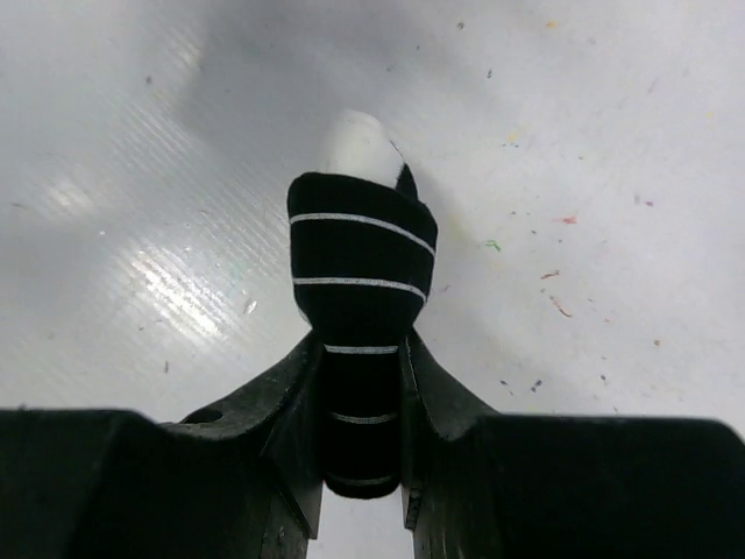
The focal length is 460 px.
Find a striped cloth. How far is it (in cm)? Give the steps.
Location: (363, 238)
Edges: (359, 179), (381, 495)
Apparent size = sqrt((381 - 359)**2 + (495 - 179)**2) = 317 px
True size ~ 8.7 cm
Distance from the camera = focal length * true size / apparent size = 460 * 8.7 / 317 = 12.6 cm
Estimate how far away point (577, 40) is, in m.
0.217
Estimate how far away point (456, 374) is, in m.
0.210
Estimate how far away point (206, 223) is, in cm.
20.0
